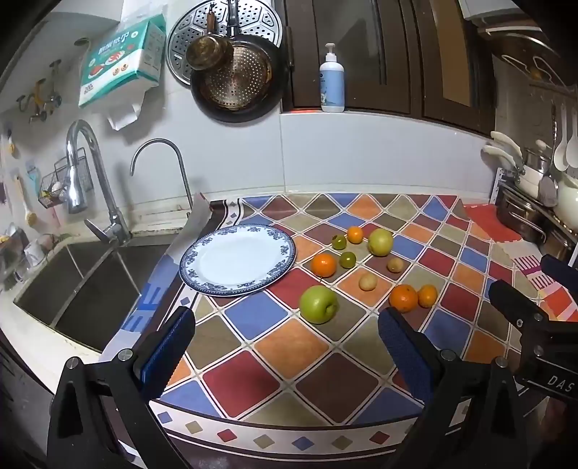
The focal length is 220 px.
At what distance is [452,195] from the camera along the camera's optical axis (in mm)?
520

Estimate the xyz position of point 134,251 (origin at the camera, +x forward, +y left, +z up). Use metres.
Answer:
(0.501, 0.411, -0.018)

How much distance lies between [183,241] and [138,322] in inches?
7.94

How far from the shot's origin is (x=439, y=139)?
17.96 inches

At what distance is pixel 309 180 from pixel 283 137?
12.9cm

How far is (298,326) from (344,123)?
0.456m

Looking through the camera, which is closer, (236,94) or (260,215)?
(236,94)

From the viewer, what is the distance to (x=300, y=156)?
0.515 m

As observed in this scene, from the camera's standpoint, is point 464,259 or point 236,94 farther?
point 236,94

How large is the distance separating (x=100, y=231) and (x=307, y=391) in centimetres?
61.5

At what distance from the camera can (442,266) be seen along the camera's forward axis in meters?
0.345

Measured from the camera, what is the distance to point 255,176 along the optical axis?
54.6 centimetres

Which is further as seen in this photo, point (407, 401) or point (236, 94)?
point (236, 94)

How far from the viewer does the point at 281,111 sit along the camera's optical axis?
0.467 metres

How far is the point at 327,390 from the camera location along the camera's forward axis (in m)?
0.198

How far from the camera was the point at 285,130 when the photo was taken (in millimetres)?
479

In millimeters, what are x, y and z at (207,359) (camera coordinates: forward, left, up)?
(237, 98, -142)
